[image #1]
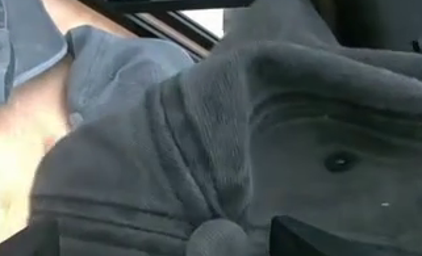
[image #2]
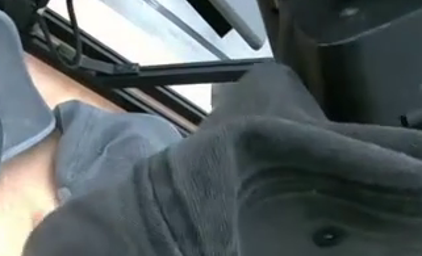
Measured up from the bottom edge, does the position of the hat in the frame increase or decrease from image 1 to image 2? decrease
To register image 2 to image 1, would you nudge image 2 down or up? up
